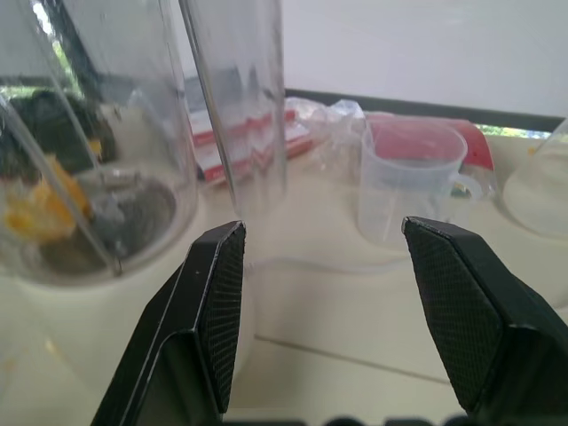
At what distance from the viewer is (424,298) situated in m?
0.089

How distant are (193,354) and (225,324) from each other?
13 mm

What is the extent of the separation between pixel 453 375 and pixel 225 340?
1.92 inches

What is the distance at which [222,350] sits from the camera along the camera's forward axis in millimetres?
69

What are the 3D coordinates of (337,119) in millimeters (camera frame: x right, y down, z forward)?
(76, -125, 469)

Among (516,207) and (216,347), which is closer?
(216,347)

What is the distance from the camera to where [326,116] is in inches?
18.64

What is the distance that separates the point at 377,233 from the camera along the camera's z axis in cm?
33.7

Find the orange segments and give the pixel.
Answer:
[28,214]

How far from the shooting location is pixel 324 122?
0.466 m

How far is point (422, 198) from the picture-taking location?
0.294 m

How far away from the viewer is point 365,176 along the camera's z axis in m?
0.315

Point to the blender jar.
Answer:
(98, 133)

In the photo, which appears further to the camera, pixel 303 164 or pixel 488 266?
pixel 303 164

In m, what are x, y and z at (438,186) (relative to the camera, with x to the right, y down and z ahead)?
(0.131, -0.021, 0.288)

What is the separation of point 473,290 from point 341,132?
401mm

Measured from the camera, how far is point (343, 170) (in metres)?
0.417

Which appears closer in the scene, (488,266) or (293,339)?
(488,266)

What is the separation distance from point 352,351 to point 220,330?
23.5 centimetres
